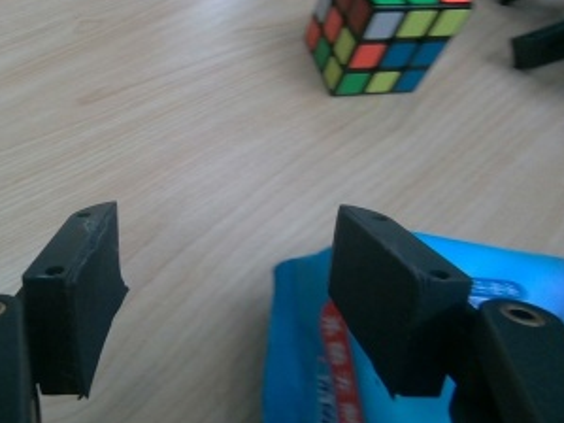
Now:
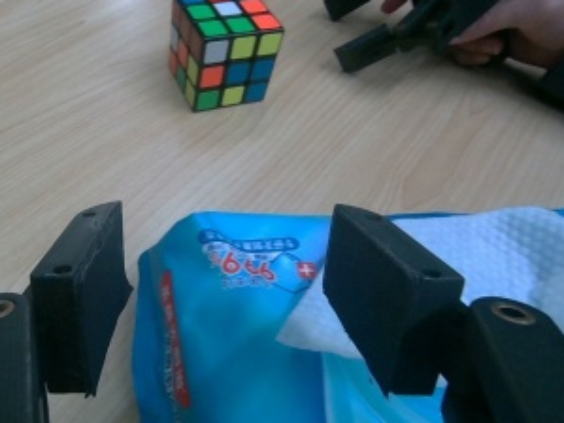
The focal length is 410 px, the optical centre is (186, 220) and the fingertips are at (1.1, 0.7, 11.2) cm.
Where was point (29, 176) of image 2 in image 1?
[143, 146]
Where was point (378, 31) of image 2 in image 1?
out of view
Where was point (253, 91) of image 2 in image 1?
[407, 79]
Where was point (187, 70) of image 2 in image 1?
[335, 45]
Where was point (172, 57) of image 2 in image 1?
[313, 28]
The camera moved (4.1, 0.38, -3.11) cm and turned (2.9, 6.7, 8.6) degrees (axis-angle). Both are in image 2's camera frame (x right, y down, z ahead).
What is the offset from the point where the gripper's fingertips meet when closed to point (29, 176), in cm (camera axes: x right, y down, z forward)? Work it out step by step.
Same point in image 1: (143, 146)
Lens distortion: small
With the camera's turn undone = (143, 146) rotated by (-2.9, -6.7, -8.6) degrees = (85, 177)
Shift in x = 85 − 29 = 56 px
Pixels from centre = 85 − 186 = -101 px
Depth = (focal length × move right − pixels from centre × move ahead) / shift = (410 × 4.1 − (-101) × (-3.11)) / 56 = (1681 − 314.11) / 56 = 1366.89 / 56 = 24.4 cm
Right of the camera = (x − centre x) × depth / focal length = (29 − 186) × 24.4 / 410 = -9.3 cm
Down from the camera = (y − centre y) × depth / focal length = (176 − 220) × 24.4 / 410 = -2.6 cm
Offset = (right, down, depth) − fingertips = (-9.3, -2.6, 24.4) − (1.1, 0.7, 11.2) = (-10.4, -3.3, 13.2) cm
Between the fingers? no
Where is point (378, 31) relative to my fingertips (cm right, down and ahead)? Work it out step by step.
Same point in image 1: out of view, so can't triangulate
Estimated depth ≈ 29.7 cm
Right of the camera ≈ 14.0 cm
Down from the camera ≈ -13.9 cm
Offset = (right, down, depth) − fingertips = (14.0, -13.9, 29.7) − (1.1, 0.7, 11.2) = (12.9, -14.6, 18.5) cm
Between the fingers? no
